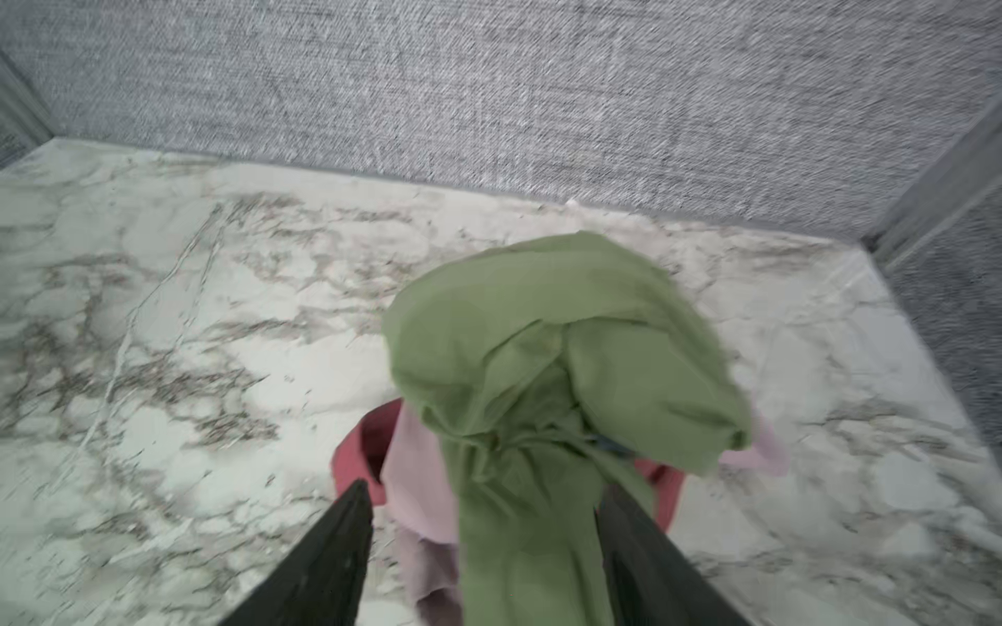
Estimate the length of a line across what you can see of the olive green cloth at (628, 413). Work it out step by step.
Physical size ~ 16.0 cm
Edges: (446, 468), (732, 383)
Apparent size = sqrt((732 - 446)**2 + (468 - 383)**2) = 298 px
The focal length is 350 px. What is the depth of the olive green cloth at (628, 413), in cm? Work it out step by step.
Distance from the camera = focal length * physical size / apparent size = 350 * 16.0 / 298 = 18.8 cm
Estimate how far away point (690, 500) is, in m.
0.25
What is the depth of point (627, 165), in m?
0.43
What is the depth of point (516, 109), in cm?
40.9
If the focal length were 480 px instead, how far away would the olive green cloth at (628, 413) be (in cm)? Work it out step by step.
Distance from the camera = focal length * physical size / apparent size = 480 * 16.0 / 298 = 25.8 cm
